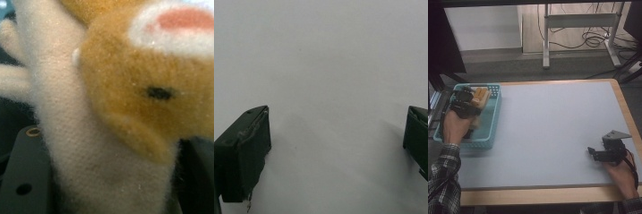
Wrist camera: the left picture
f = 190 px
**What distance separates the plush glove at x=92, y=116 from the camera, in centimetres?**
6.5 cm or so.

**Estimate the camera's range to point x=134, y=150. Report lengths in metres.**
That's 0.063 m.

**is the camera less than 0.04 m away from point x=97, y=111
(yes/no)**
no

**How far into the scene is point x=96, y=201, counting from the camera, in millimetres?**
Close to 65 mm.

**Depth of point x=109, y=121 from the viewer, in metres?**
About 0.062 m from the camera.

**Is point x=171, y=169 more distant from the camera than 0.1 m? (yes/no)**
no

